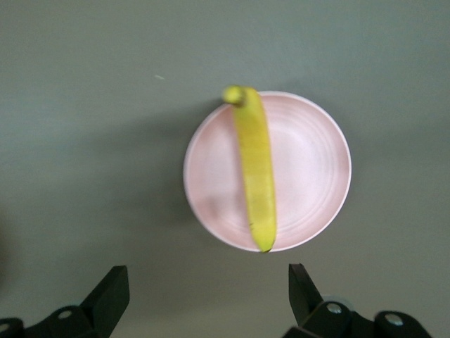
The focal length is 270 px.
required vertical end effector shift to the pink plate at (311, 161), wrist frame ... Up 4.9 centimetres
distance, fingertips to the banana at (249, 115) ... 17.6 centimetres
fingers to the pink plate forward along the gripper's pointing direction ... 18.8 centimetres
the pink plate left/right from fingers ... Right 12.1 centimetres
